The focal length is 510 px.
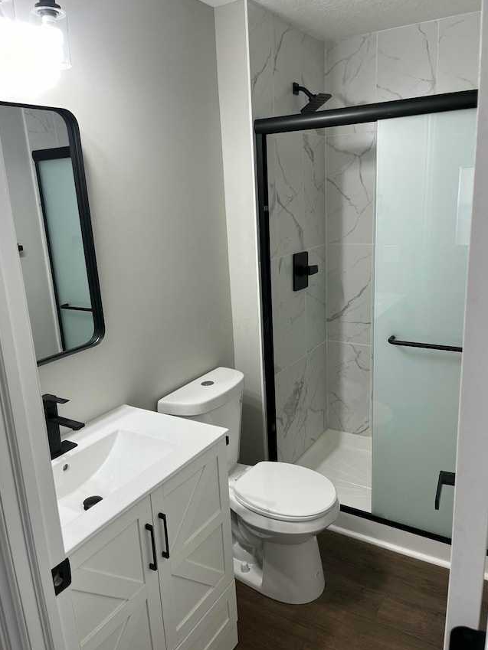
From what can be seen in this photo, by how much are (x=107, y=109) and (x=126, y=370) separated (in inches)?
38.1

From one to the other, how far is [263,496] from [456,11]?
95.1 inches

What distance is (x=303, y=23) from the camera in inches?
100

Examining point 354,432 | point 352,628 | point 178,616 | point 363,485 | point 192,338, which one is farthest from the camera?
point 354,432

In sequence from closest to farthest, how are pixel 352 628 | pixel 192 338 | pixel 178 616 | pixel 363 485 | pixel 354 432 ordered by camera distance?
pixel 178 616
pixel 352 628
pixel 192 338
pixel 363 485
pixel 354 432

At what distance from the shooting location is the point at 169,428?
1791 mm

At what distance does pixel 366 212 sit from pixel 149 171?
1.45 m

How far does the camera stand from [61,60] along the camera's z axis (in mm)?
1522

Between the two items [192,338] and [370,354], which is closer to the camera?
[192,338]

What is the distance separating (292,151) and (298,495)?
1.71 metres

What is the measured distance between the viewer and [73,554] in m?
1.24

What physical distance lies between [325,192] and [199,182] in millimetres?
1051

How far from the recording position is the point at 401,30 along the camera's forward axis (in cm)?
265

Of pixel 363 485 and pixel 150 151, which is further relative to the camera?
pixel 363 485

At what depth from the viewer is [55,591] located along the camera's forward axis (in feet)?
3.34

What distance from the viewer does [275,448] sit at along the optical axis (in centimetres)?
274

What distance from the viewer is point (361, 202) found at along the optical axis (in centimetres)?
301

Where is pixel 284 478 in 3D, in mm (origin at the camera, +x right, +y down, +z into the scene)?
(173, 652, 2190)

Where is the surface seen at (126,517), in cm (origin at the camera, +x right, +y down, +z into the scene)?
(-32, 52, 139)

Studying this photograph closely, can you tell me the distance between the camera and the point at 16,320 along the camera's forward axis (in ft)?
2.85

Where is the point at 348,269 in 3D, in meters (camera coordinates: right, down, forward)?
(0.63, -0.33, 3.12)

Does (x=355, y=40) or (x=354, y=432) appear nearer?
(x=355, y=40)

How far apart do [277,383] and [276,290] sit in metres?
0.50
